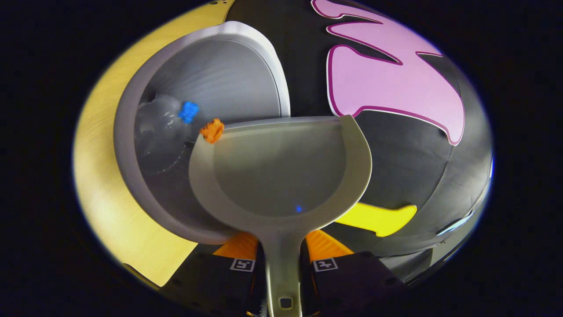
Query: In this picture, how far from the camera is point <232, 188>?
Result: Estimated at 0.161 meters.
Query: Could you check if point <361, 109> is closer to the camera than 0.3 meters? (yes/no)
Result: Yes.
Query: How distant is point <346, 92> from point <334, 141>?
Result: approx 0.110 meters
